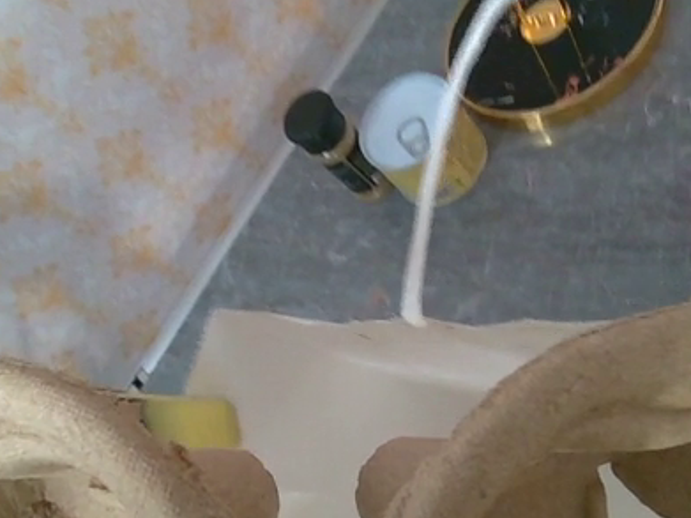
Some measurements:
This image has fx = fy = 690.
Width across the black lid, please. (Unit: inches) 1.5
